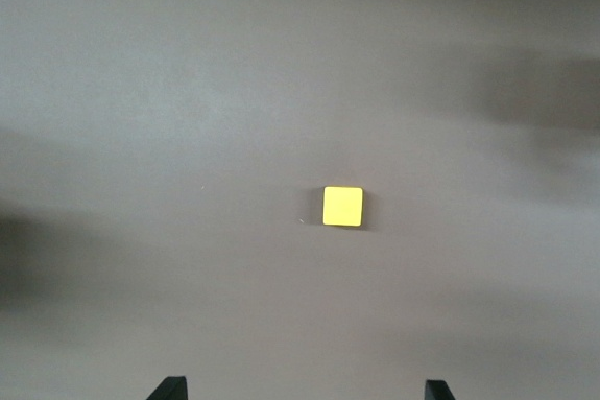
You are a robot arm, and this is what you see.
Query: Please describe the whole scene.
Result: A small yellow block sits near the middle of a plain grey surface. Soft shadows fall across the surface at the left and right. Two dark gripper tips poke in at the bottom edge.
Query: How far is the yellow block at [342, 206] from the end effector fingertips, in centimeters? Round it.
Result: 39 centimetres.
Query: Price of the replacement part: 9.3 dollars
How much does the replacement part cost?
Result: The replacement part costs 9.3 dollars.
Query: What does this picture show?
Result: It shows a yellow block on a bare grey surface, seen from above, with the tips of a gripper at the bottom.
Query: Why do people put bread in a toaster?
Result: They do it to make the bread warm, brown and crisp.
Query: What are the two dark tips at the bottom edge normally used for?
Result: Gripping and picking things up.
